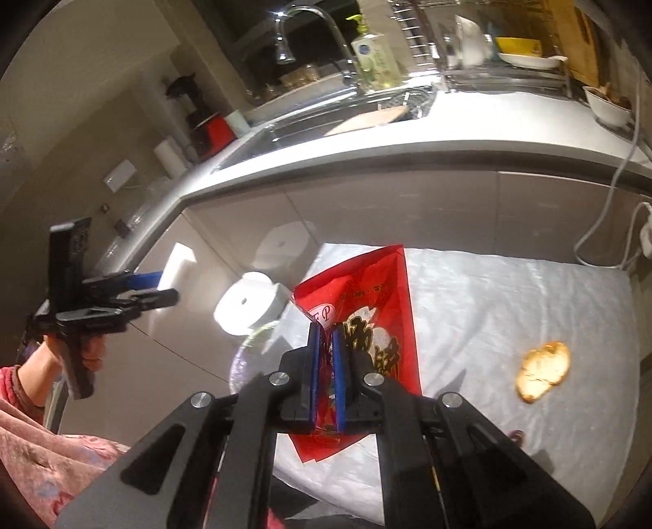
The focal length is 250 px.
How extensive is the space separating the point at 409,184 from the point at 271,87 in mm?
1008

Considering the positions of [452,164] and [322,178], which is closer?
[452,164]

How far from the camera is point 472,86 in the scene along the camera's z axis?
40.8 cm

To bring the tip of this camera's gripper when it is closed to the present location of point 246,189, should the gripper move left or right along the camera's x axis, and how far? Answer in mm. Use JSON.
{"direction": "left", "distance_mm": 206}

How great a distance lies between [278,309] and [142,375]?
2.065 feet

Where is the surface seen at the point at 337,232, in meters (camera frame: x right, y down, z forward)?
(0.028, -0.084, 0.595)

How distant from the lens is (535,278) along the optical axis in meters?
0.261

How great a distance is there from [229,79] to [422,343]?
1.442 metres

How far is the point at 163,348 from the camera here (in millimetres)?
800

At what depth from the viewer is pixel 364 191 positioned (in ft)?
1.503

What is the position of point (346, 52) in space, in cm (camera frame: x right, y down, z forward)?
(7.1, -73.5, 61.8)

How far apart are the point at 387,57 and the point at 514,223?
2.109 feet

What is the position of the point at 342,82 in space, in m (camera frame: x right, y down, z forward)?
(0.066, -0.717, 0.777)

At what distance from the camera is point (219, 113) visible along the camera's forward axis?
1049 millimetres

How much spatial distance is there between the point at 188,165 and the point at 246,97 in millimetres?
497

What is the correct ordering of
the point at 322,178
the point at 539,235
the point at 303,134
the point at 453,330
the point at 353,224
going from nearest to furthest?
the point at 453,330 → the point at 539,235 → the point at 322,178 → the point at 353,224 → the point at 303,134

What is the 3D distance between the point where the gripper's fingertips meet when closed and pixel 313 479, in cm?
23.7

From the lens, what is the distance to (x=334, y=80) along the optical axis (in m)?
0.781

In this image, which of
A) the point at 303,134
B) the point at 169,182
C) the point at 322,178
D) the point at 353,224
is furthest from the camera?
the point at 169,182

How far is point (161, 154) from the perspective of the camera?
1.054 m

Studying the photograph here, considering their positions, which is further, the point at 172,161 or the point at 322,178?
the point at 172,161

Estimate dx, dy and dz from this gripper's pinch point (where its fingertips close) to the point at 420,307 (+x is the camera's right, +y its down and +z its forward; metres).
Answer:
(0.129, 0.018, 0.193)

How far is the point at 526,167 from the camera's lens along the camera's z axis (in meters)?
0.258

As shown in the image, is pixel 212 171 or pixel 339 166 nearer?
pixel 339 166

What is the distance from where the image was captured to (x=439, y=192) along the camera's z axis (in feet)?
1.241

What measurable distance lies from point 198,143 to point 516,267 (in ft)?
4.476

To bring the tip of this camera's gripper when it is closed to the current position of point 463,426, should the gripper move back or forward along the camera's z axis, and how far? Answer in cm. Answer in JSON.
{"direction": "back", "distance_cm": 7.7}
